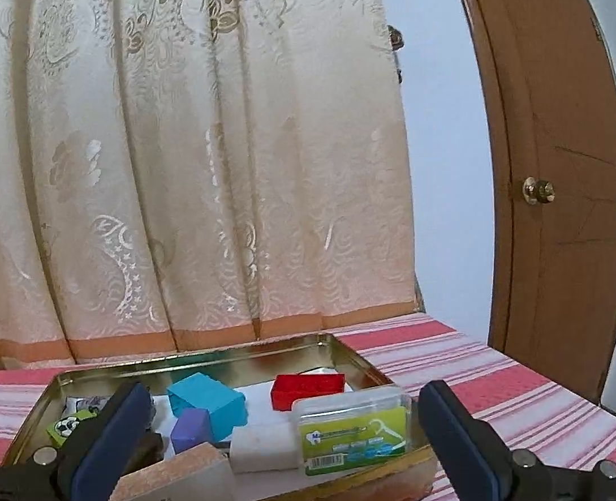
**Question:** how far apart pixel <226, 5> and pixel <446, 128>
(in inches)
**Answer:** Estimated: 17.1 in.

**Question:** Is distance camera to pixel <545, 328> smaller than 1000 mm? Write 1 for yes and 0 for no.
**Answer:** 1

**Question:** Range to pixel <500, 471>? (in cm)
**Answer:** Roughly 5.9 cm from the viewpoint.

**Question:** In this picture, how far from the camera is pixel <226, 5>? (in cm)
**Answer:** It's about 40.1 cm away.

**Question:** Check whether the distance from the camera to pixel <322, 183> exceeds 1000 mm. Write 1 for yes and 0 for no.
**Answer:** 0

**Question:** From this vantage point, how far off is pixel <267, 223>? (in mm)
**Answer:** 425 mm or so.

